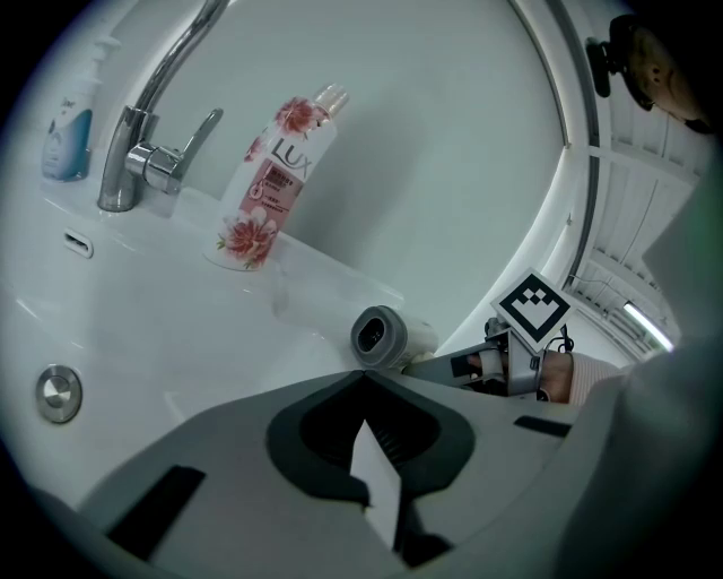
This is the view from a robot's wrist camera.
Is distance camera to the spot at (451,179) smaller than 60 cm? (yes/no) Yes
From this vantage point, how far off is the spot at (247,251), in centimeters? 15
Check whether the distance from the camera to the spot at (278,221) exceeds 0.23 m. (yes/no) No
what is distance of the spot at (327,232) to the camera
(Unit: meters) 0.37
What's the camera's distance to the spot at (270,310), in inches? 7
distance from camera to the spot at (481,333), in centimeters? 85
